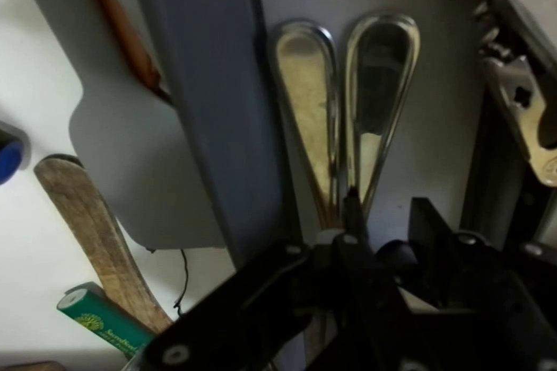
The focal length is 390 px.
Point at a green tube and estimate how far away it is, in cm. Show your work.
Position in the image: (107, 320)
Opposite edges: (96, 334), (115, 306)
Size in the image = √((115 − 96)² + (334 − 306)²) = 34 px
Real size ≈ 2.1 cm
Distance = focal length × real size / size in the image = 390 × 2.1 / 34 = 24.1 cm
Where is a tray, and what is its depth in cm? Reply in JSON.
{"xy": [232, 122], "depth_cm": 12.9}
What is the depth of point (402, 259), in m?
0.180
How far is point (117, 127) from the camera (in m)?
0.156
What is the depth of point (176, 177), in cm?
16.9
